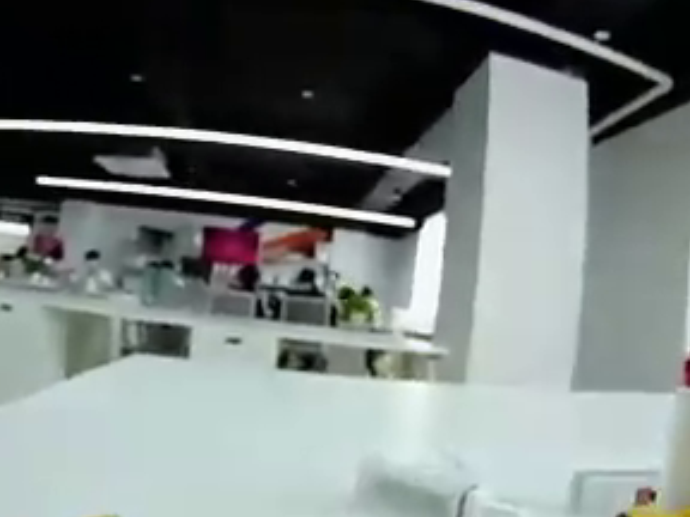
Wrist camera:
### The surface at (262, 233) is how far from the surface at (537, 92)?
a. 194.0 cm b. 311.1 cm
b.

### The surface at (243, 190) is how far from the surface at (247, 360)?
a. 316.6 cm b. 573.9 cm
a.

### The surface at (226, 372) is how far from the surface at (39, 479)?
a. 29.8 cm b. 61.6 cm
b.

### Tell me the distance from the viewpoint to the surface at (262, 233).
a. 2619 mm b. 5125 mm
b.

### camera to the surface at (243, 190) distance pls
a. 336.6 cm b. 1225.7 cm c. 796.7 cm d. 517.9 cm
d.

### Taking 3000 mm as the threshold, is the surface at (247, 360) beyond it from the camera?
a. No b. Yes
a.

